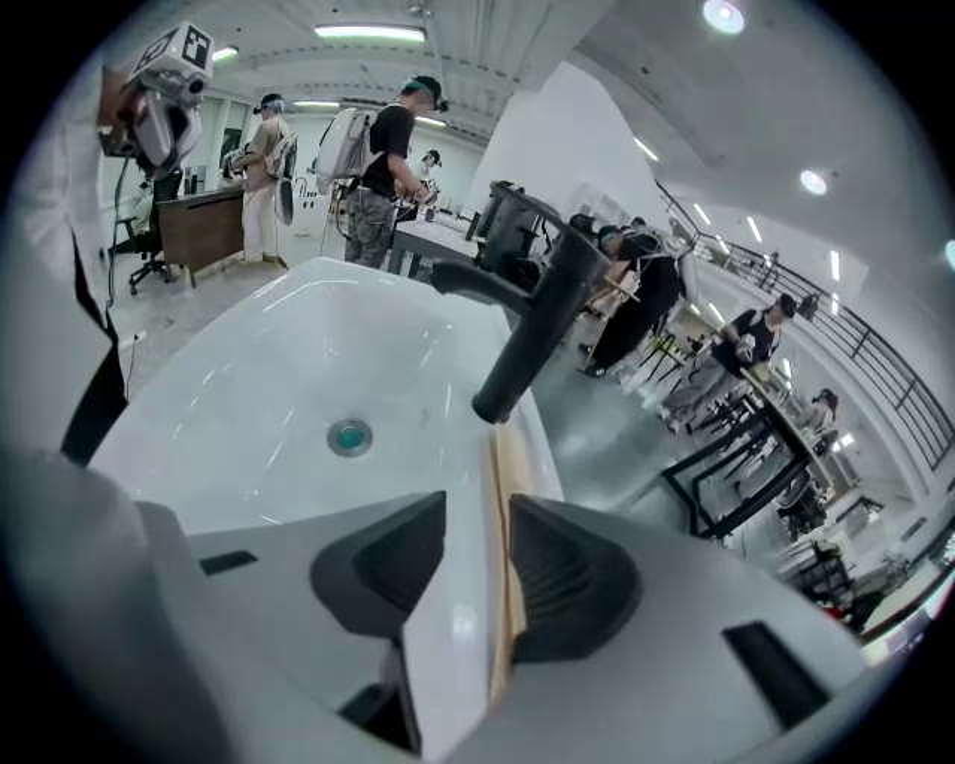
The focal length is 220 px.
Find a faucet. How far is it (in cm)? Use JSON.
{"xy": [578, 266], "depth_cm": 14.3}
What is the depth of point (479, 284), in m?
0.16
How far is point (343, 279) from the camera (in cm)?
34.4
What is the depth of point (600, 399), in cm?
146.5
